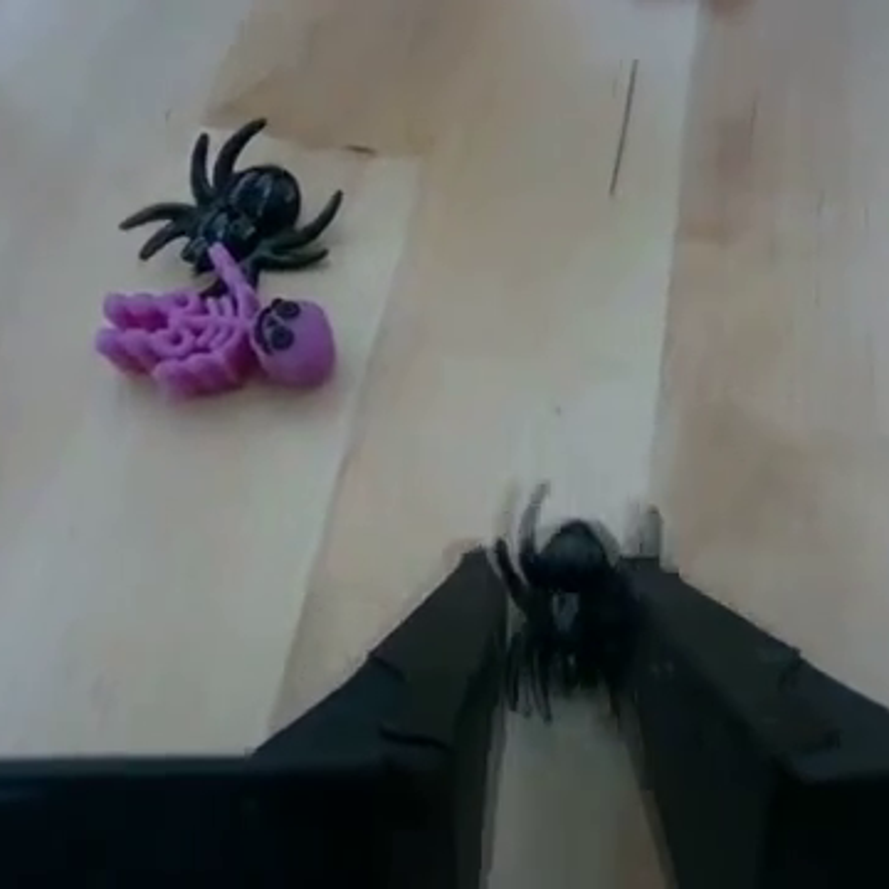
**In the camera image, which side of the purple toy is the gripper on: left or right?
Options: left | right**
right

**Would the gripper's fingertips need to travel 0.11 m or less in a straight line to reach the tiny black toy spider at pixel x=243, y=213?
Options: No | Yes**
Yes

